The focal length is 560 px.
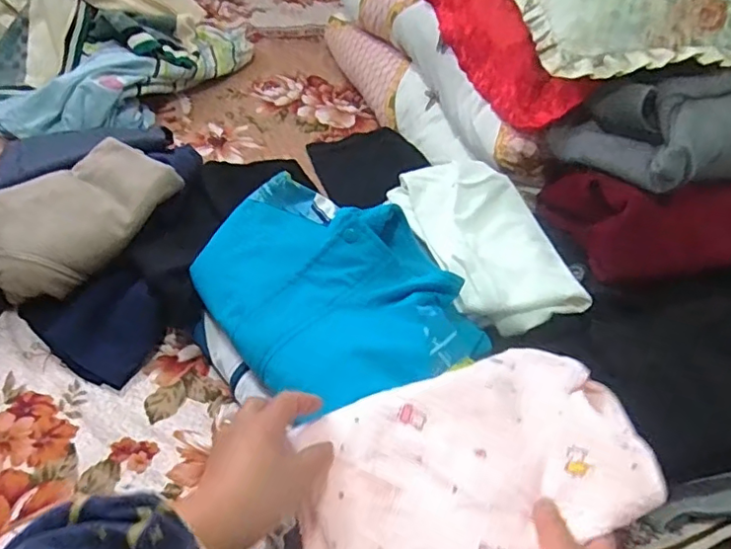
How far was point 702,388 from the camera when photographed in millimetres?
589

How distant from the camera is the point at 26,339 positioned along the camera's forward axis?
0.632m

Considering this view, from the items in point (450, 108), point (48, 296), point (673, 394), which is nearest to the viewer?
point (673, 394)

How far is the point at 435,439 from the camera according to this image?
0.449 meters

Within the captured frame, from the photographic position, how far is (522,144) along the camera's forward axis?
0.787 meters

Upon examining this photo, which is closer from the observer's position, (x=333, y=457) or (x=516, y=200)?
(x=333, y=457)

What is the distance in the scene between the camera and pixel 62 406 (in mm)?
577

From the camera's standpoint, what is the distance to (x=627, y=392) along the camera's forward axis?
57.7 cm

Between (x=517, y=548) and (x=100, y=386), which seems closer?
(x=517, y=548)

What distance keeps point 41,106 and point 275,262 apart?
61.4cm

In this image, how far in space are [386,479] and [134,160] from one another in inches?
21.31

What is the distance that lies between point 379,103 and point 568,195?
1.430 ft

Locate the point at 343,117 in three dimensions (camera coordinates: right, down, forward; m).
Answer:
(-0.043, -0.301, 1.079)

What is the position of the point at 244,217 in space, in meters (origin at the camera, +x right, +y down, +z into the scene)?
(-0.141, -0.066, 0.643)

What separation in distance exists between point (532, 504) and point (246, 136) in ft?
2.588

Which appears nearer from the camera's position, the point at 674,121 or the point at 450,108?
the point at 674,121

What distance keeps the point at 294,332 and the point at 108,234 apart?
308 millimetres

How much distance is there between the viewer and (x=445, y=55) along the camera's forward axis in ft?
2.985

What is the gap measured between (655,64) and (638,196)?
162 millimetres

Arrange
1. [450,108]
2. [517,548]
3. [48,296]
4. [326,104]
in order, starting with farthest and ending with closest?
[326,104] > [450,108] > [48,296] > [517,548]

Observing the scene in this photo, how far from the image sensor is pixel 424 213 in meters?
0.711

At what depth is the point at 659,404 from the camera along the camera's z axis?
57.3cm

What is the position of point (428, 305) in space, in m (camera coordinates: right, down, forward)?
(0.060, 0.030, 0.545)
